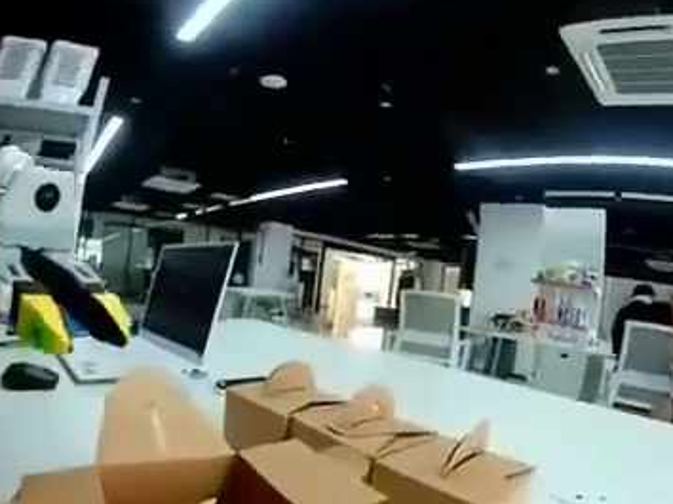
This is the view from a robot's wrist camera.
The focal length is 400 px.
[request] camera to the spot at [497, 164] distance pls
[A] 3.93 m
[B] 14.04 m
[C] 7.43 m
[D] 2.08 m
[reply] [A]
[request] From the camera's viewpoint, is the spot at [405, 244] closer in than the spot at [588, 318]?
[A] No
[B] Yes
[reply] [A]
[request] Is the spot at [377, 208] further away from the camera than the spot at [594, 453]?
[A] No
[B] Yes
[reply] [B]
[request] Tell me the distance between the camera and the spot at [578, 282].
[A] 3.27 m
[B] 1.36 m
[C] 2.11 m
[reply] [A]
